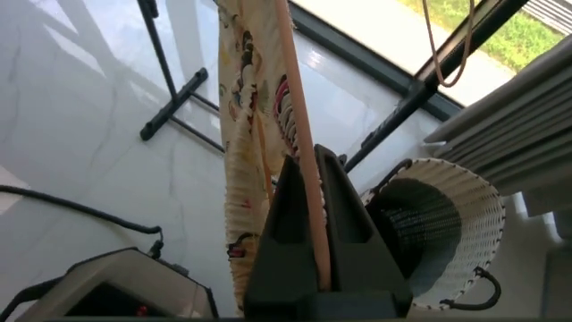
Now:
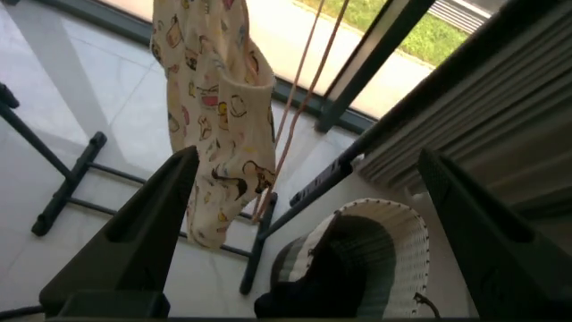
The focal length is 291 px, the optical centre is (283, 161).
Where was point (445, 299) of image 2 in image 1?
[505, 306]
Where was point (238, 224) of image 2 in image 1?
hidden
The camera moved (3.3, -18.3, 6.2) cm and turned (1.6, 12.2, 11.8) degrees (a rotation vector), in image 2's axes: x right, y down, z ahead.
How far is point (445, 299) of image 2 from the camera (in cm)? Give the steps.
Same point in image 1: (505, 306)
Lens distortion: small
Corrected for the turn = (505, 306) rotated by (-1.6, -12.2, -11.8) degrees = (443, 259)
Disparity in y = 259 - 299 = -40 px
Pixels from centre = 259 - 161 = 98 px
Depth = (focal length * move down - pixels from centre * move ahead) / disparity = (291 * (-18.3) - 98 * 6.2) / (-40) = (-5325.3 - 607.6) / (-40) = -5932.9 / (-40) = 148.3 cm
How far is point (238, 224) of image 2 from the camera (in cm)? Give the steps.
Same point in image 1: hidden, so can't triangulate
Depth by eye ≈ 134.3 cm
